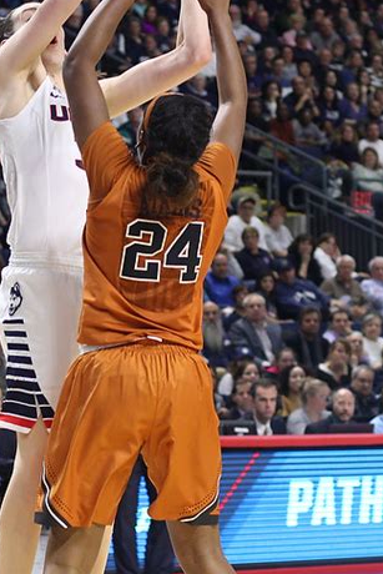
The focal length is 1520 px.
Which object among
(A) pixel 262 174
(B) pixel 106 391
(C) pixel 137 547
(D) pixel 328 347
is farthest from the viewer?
(A) pixel 262 174

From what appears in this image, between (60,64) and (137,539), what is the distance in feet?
17.4

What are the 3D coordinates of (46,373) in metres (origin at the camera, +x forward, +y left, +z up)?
(5.10, 0.48, -0.29)

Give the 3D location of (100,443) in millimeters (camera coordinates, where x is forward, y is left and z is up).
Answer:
(4452, 266, -457)

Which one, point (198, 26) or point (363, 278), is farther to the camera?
point (363, 278)

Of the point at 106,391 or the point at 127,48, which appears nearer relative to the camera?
the point at 106,391

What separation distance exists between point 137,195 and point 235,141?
0.47 m

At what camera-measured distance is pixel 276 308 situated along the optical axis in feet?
50.6

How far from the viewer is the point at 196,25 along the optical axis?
5.16 m

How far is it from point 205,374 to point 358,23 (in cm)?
1791

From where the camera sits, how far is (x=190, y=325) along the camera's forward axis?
4659 mm

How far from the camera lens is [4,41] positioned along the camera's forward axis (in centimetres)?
524

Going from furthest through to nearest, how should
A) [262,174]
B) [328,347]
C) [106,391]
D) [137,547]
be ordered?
[262,174]
[328,347]
[137,547]
[106,391]

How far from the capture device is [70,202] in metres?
5.16

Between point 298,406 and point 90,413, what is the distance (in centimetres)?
853

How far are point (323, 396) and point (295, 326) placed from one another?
254cm

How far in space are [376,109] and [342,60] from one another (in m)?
1.41

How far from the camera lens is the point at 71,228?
5.14m

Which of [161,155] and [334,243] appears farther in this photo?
[334,243]

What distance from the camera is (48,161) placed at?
203 inches

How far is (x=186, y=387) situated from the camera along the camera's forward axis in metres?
4.54

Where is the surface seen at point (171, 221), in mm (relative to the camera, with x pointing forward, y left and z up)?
(4542, 59, 195)

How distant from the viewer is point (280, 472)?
10688 mm
